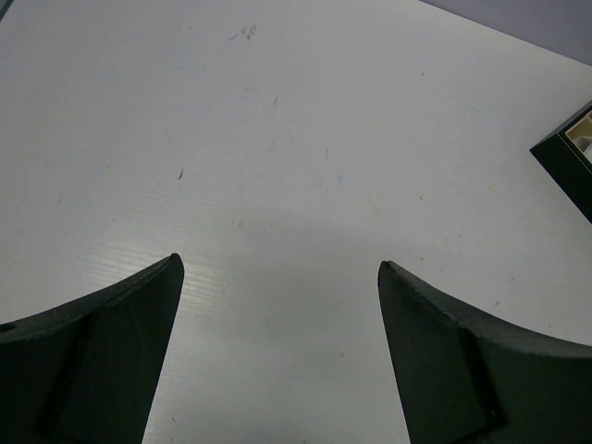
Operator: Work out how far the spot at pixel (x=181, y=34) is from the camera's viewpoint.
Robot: From where the picture was taken, the spot at pixel (x=181, y=34) is about 42.7cm away.
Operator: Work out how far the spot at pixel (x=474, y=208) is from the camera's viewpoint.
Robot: From where the picture was taken, the spot at pixel (x=474, y=208) is about 44.9cm away.
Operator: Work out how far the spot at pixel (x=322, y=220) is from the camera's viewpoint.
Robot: From where the picture was taken, the spot at pixel (x=322, y=220) is about 39.4cm away.
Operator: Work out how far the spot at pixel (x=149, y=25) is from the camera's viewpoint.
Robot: From where the picture was taken, the spot at pixel (x=149, y=25) is about 42.1cm away.
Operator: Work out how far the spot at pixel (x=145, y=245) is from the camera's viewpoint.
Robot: From where the picture was taken, the spot at pixel (x=145, y=245) is about 34.2cm away.
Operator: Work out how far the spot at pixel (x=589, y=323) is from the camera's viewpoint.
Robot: From where the picture was taken, the spot at pixel (x=589, y=323) is about 43.7cm away.
